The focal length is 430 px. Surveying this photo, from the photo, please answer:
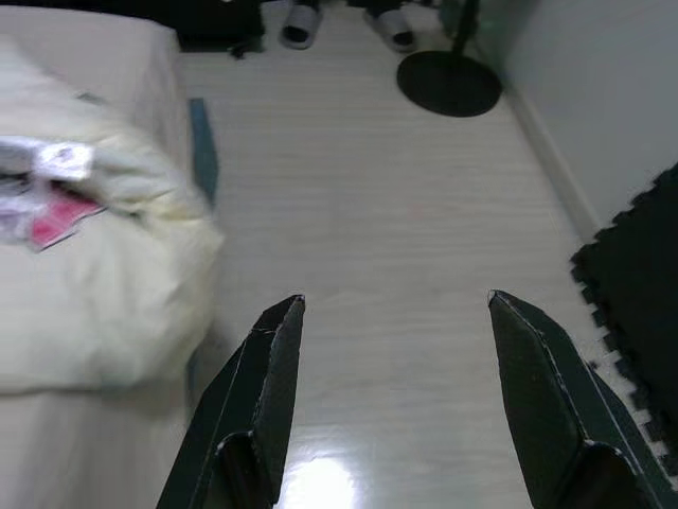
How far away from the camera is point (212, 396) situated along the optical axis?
76mm

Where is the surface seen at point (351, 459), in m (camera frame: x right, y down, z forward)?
(0.014, 0.349, 0.730)

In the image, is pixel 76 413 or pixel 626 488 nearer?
pixel 626 488

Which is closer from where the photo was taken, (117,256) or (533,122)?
(117,256)

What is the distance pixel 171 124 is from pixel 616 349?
90.1cm

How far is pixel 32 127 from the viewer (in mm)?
375

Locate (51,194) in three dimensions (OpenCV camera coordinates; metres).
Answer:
(-0.267, -0.054, 0.394)

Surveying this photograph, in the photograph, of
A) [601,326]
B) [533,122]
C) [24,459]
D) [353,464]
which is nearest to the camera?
[24,459]

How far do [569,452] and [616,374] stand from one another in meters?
0.942

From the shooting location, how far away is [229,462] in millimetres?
68

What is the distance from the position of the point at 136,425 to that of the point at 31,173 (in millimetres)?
272

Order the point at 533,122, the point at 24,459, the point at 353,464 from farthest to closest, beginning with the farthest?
the point at 533,122 → the point at 353,464 → the point at 24,459

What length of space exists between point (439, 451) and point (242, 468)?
2.588ft

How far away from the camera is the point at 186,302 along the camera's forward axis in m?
0.409

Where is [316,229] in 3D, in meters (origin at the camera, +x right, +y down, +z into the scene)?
(-0.058, -0.052, 0.945)

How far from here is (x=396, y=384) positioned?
80.4cm

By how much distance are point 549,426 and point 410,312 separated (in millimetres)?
807

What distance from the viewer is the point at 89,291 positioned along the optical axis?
1.214 feet

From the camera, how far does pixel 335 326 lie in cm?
83.6

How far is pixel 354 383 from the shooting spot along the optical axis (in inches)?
31.20

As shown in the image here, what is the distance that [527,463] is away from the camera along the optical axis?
85 mm

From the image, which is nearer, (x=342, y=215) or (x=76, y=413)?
(x=76, y=413)

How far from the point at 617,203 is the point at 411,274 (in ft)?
1.496
